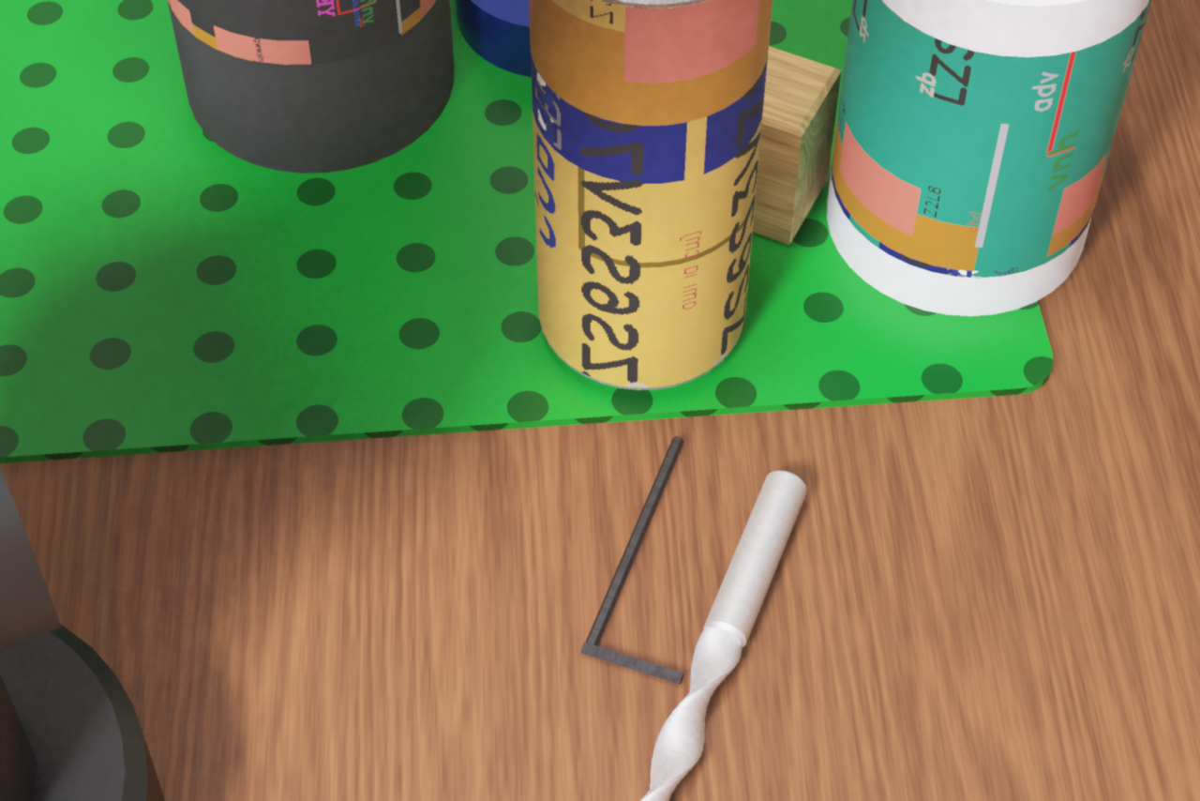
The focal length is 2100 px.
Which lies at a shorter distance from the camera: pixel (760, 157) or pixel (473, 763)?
Pixel (473, 763).
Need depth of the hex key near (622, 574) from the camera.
Approx. 49.5 centimetres.
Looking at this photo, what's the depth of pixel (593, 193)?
Approx. 47.3 centimetres.
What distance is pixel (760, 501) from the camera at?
Approx. 50.1 centimetres.
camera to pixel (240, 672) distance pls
Approx. 48.2 centimetres.
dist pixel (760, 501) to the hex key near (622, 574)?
Approx. 3.7 centimetres.
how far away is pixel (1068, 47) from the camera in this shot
Approx. 47.3 centimetres.
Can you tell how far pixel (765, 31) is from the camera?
Approx. 45.2 centimetres.
